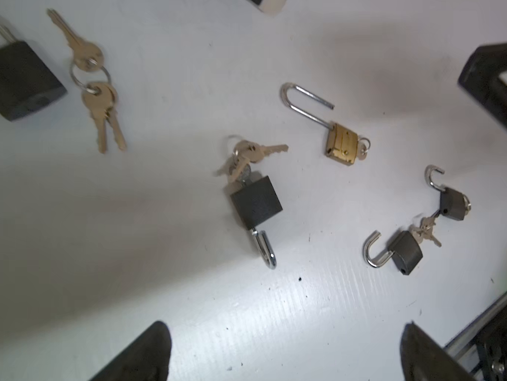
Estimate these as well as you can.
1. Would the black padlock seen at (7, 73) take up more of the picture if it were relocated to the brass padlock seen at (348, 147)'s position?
No.
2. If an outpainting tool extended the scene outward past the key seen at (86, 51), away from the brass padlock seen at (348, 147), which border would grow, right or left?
Left.
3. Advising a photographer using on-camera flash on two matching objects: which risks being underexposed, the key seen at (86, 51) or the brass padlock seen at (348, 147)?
The brass padlock.
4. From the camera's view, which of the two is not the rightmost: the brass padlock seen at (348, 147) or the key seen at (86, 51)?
The key.
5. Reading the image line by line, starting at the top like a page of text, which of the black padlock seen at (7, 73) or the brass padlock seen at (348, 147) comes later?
The brass padlock.
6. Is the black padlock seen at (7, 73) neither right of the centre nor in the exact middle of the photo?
Yes.
